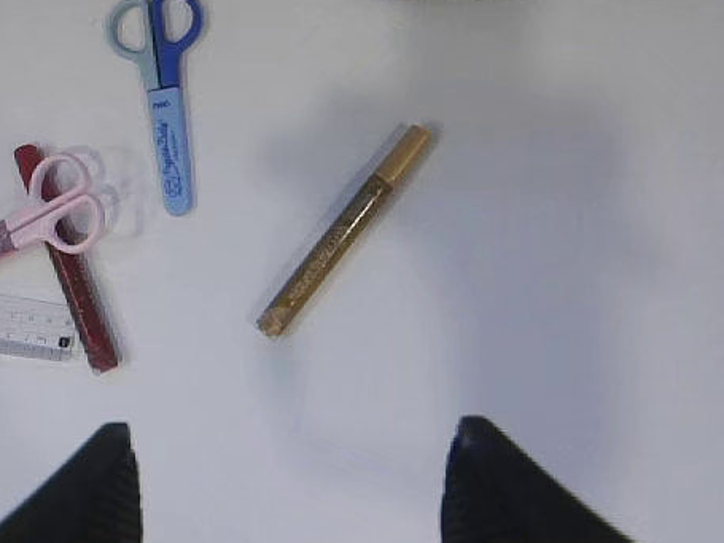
How much space is there between your fingertips and the gold pen at pixel [347, 231]? No need to be exact.
Approx. 28 centimeters.
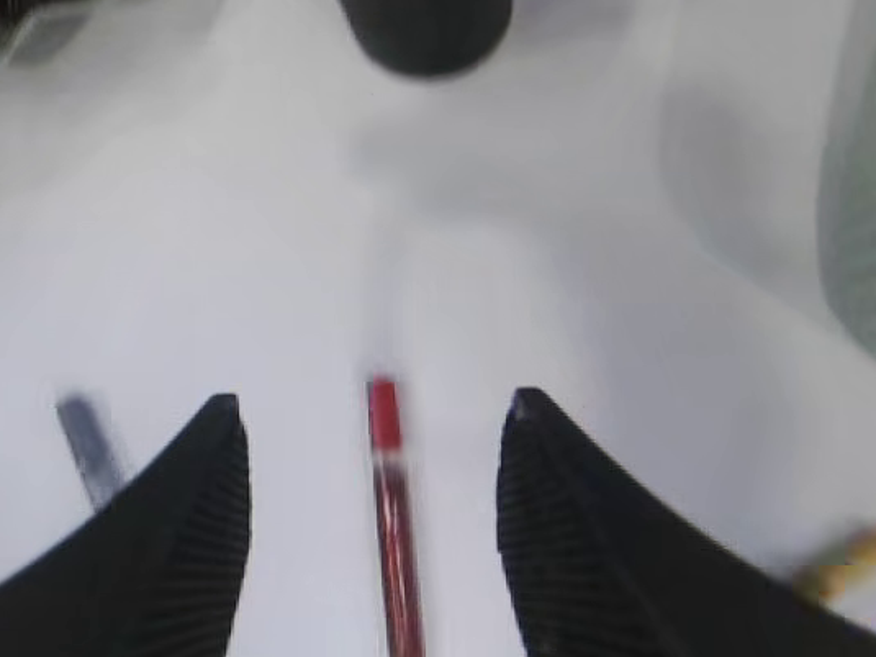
How much space is there between your fingertips and the red glue pen at pixel [395, 539]? No need to be exact.
Approx. 24 centimeters.
